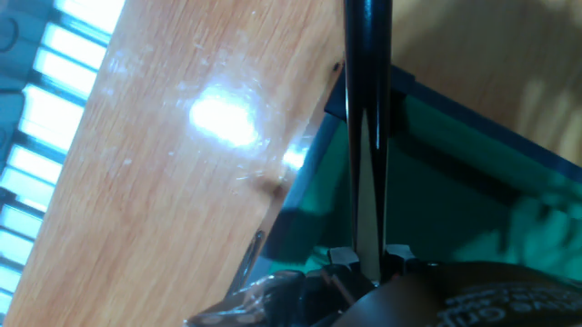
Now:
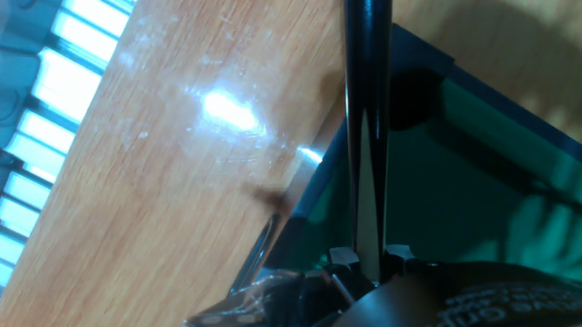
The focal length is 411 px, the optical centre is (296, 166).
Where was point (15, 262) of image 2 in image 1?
[13, 290]
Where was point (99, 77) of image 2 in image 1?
[82, 109]
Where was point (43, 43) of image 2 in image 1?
[26, 80]
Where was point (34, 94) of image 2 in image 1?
[20, 129]
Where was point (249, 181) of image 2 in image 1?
[233, 200]
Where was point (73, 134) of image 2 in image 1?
[60, 165]
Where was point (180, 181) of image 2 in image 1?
[166, 203]
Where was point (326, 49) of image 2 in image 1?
[299, 68]
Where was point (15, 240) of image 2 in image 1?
[13, 269]
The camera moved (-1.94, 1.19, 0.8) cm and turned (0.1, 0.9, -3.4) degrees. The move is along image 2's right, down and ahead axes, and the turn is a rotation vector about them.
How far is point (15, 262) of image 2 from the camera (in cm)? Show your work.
Match in image 1: (13, 290)
Lens distortion: small
Without the rotation = (13, 290) rotated by (-0.1, -0.9, 3.4) degrees = (-4, 275)
Disparity in x = -4 - 15 = -19 px
Pixels from centre = -4 - 296 = -300 px
Depth = (focal length * move right - pixels from centre * move ahead) / disparity = (411 * (-1.94) - (-300) * 0.8) / (-19) = (-797.34 - (-240)) / (-19) = -557.34 / (-19) = 29.3 cm
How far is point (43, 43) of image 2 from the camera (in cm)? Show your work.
Match in image 1: (26, 80)
Lens distortion: small
Without the rotation = (26, 80) rotated by (-0.1, -0.9, 3.4) degrees = (22, 64)
Disparity in x = 22 - 43 = -21 px
Pixels from centre = 22 - 296 = -274 px
Depth = (focal length * move right - pixels from centre * move ahead) / disparity = (411 * (-1.94) - (-274) * 0.8) / (-21) = (-797.34 - (-219.2)) / (-21) = -578.14 / (-21) = 27.5 cm
